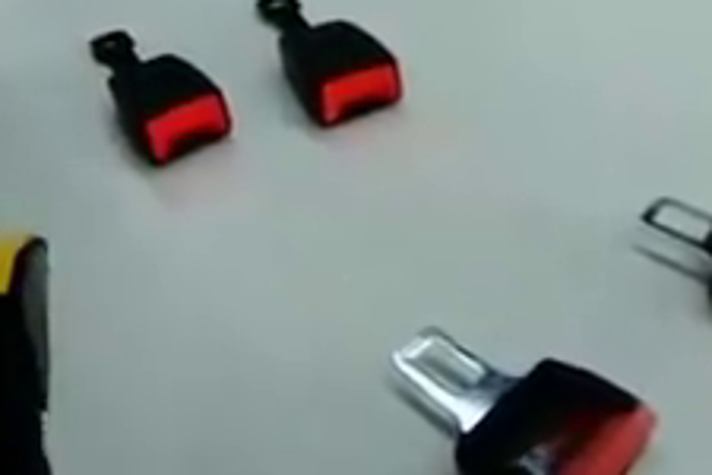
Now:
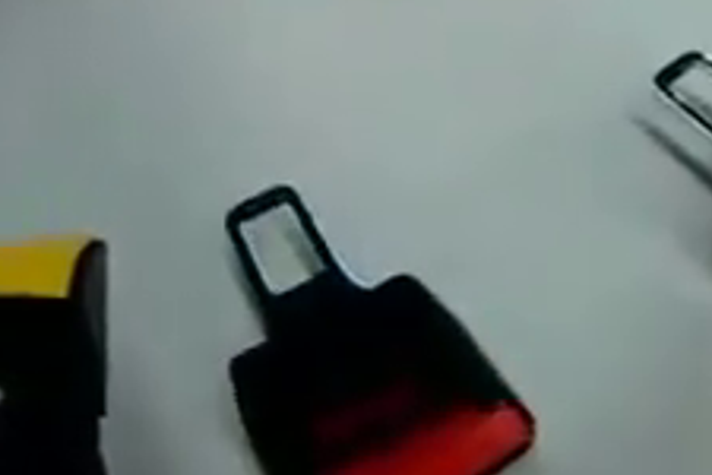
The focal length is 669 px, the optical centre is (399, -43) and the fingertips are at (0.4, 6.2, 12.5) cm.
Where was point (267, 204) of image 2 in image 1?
[421, 340]
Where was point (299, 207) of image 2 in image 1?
[446, 337]
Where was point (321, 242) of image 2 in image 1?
[473, 356]
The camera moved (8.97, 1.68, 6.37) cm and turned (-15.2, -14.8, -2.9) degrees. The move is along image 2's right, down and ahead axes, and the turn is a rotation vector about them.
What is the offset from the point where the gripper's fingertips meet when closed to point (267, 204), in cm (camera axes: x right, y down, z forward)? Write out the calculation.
Same point in image 1: (421, 340)
Lens distortion: noticeable, but triangulation still works here
With the camera's turn undone = (421, 340) rotated by (15.2, 14.8, 2.9) degrees = (574, 145)
Shift in x = 574 - 267 = 307 px
Pixels from centre = 574 - 399 = 175 px
Depth = (focal length * move right - pixels from centre * move ahead) / shift = (669 * 8.97 - 175 * 6.37) / 307 = (6000.93 - 1114.75) / 307 = 4886.18 / 307 = 15.9 cm
Right of the camera ≈ -3.3 cm
Down from the camera ≈ 6.3 cm
From the fingertips = (right, down, depth) - fingertips = (-3.3, 6.3, 15.9) - (0.4, 6.2, 12.5) = (-3.7, 0.1, 3.4) cm
Between the fingers? no
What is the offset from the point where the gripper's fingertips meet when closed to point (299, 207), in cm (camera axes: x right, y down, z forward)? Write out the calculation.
Same point in image 1: (446, 337)
Lens distortion: noticeable, but triangulation still works here
With the camera's turn undone = (446, 337) rotated by (15.2, 14.8, 2.9) degrees = (599, 146)
Shift in x = 599 - 299 = 300 px
Pixels from centre = 599 - 399 = 200 px
Depth = (focal length * move right - pixels from centre * move ahead) / shift = (669 * 8.97 - 200 * 6.37) / 300 = (6000.93 - 1274) / 300 = 4726.93 / 300 = 15.8 cm
Right of the camera ≈ -2.5 cm
Down from the camera ≈ 6.3 cm
From the fingertips = (right, down, depth) - fingertips = (-2.5, 6.3, 15.8) - (0.4, 6.2, 12.5) = (-2.9, 0.1, 3.3) cm
Between the fingers? no
